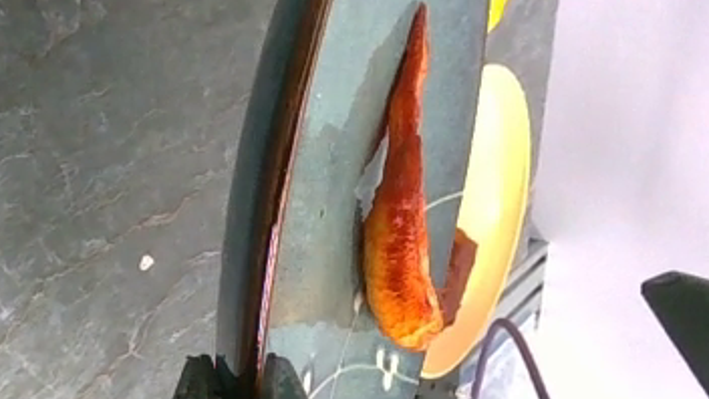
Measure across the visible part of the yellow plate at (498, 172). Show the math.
True size ≈ 19.2 cm
Edges: (459, 364), (516, 80)
Size in the image = √((516 − 459)² + (364 − 80)²) = 290 px
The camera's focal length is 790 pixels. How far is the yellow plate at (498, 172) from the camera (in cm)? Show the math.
Distance = focal length × true size ÷ size in the image = 790 × 19.2 ÷ 290 = 52.3 cm
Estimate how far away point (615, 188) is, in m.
0.683
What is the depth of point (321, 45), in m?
0.112
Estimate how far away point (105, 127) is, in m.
0.277
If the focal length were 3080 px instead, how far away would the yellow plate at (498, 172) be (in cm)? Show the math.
Distance = focal length × true size ÷ size in the image = 3080 × 19.2 ÷ 290 = 203.9 cm
